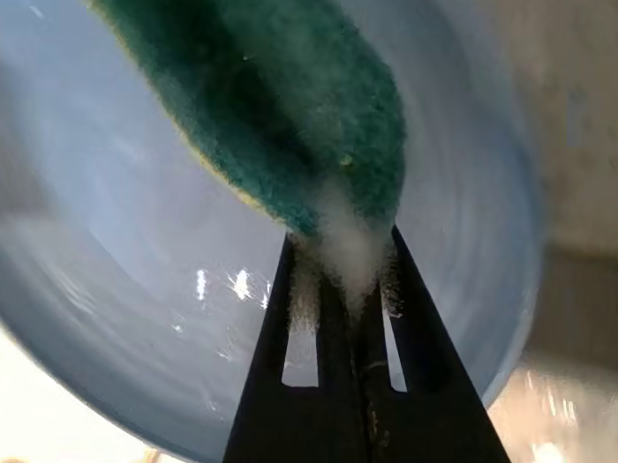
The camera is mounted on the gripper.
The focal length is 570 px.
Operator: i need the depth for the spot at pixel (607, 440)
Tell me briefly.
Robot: The spot at pixel (607, 440) sits 25.6 cm from the camera.
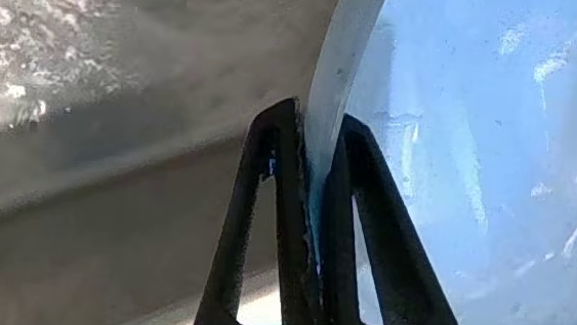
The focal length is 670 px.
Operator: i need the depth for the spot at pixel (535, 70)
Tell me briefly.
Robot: The spot at pixel (535, 70) sits 16.8 cm from the camera.
